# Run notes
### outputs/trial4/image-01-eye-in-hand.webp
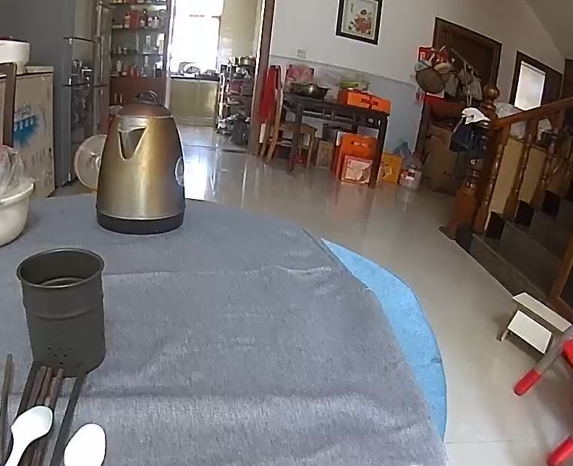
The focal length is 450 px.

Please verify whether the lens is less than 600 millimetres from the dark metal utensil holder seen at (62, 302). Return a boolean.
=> true
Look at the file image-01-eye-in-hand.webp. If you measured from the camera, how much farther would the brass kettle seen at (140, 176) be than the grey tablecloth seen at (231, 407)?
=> 325 millimetres
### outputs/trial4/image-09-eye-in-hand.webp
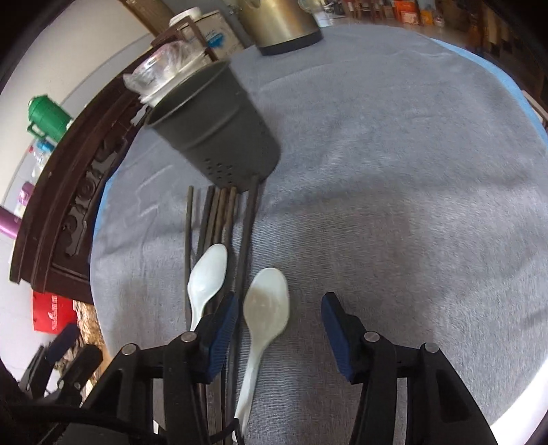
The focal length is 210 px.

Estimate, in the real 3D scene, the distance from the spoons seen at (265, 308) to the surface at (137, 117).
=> 709 millimetres
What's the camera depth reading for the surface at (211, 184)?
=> 180 millimetres
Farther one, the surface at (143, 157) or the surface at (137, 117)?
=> the surface at (137, 117)
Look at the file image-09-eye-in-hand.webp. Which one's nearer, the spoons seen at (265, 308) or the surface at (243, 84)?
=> the spoons seen at (265, 308)
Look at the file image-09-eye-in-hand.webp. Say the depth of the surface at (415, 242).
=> 100 millimetres
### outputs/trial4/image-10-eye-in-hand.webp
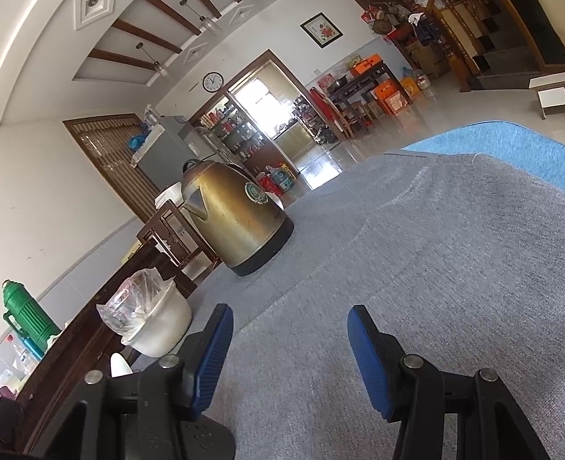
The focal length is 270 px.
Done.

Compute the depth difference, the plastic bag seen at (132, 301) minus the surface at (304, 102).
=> -3643 millimetres
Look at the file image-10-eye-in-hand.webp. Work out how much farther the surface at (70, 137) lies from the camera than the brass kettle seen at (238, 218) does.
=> 1561 millimetres
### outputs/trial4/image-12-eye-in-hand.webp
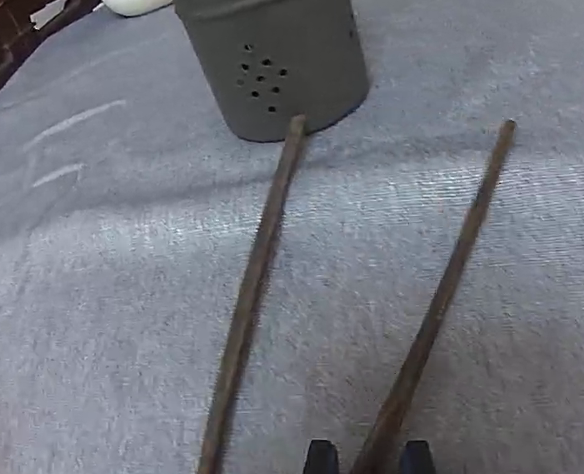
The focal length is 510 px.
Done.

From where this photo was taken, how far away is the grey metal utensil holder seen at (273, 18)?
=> 189 millimetres
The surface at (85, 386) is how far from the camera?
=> 170 millimetres
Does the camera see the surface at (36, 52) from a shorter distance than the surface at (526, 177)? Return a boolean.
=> false
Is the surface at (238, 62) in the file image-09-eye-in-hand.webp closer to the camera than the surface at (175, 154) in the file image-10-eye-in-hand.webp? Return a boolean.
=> true
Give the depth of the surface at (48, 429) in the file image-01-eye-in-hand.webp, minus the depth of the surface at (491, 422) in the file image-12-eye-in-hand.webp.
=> 157 millimetres
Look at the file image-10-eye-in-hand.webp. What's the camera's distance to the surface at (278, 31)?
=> 3434 millimetres
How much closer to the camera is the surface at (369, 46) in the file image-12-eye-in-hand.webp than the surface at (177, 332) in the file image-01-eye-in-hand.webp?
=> 161 millimetres
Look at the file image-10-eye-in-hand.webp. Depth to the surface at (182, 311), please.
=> 499 millimetres
